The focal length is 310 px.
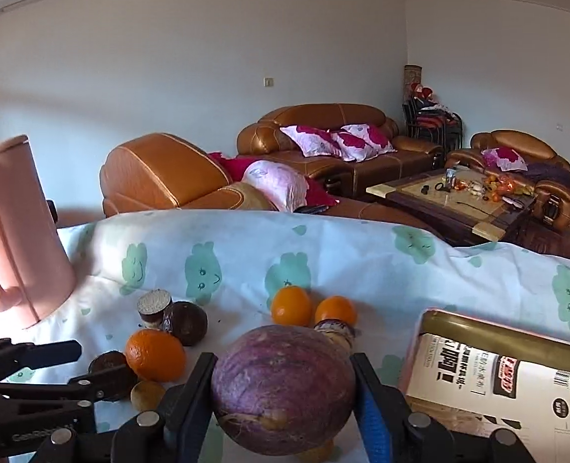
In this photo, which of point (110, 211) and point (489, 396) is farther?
point (110, 211)

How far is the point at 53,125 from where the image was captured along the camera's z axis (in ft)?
5.28

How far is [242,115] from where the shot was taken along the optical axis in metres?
2.64

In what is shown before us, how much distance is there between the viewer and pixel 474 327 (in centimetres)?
19.1

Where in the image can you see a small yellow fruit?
(316,454)

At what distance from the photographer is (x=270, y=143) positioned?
2466 mm

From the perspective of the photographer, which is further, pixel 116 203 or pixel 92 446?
pixel 116 203

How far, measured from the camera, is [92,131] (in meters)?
1.83

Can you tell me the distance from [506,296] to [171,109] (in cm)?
249.3

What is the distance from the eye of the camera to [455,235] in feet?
4.27

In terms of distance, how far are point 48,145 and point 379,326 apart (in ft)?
7.66

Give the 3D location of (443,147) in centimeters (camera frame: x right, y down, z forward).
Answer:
(198.7, -113.2, 342.3)

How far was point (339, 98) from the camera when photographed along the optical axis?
10.808 ft

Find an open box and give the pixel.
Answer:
[527, 386]

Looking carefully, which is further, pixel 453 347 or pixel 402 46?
pixel 402 46

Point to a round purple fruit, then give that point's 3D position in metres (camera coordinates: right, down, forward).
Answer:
(284, 389), at (0.000, 0.045, 0.079)

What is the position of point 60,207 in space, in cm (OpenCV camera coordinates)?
(-163.1, -24.9, 181.2)

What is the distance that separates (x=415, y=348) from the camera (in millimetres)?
172

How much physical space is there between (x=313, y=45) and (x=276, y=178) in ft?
7.75

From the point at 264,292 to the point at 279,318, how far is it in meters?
0.04
